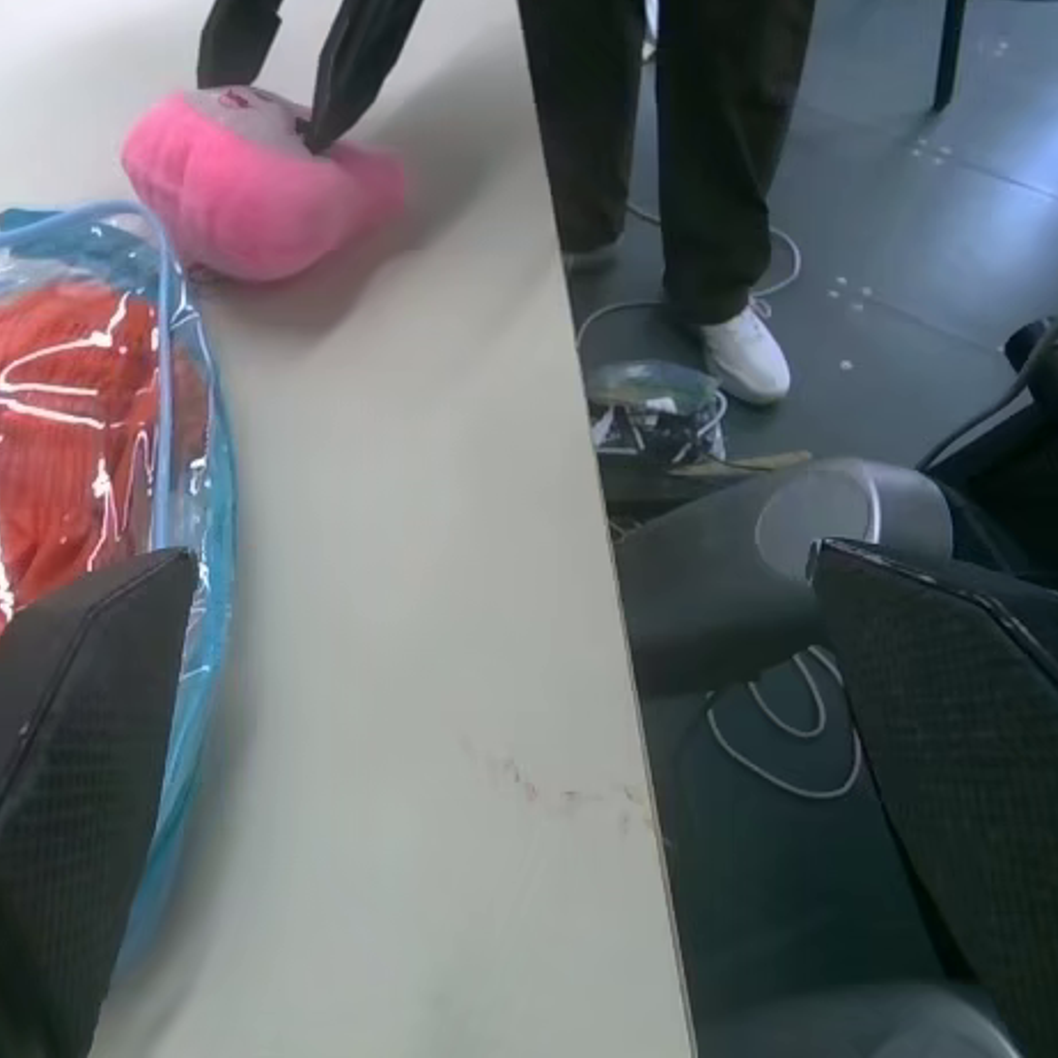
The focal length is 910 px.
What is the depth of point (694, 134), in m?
0.974
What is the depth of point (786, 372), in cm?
117.1
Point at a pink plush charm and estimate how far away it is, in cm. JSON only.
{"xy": [253, 207], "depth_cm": 29.1}
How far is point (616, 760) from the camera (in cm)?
23.8
